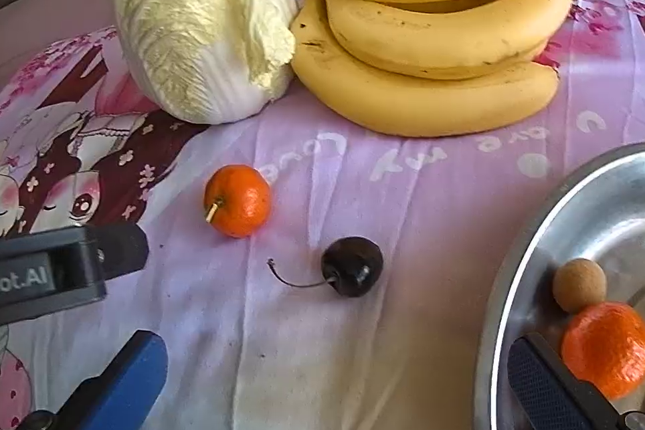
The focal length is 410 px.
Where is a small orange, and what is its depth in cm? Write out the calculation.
Location: (238, 201)
Endpoints: (237, 164), (237, 239)
Size in pixels = 239 - 164 = 75 px
True size: about 3.8 cm
Depth = focal length * true size / size in pixels = 410 * 3.8 / 75 = 20.8 cm
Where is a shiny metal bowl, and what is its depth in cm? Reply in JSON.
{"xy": [627, 177], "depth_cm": 16.5}
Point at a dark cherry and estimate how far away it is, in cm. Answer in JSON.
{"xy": [352, 266], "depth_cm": 18.1}
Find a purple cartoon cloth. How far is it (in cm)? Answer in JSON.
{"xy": [328, 409], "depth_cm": 16.3}
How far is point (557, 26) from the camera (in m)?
0.202
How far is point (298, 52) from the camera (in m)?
0.230
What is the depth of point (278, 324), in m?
0.191
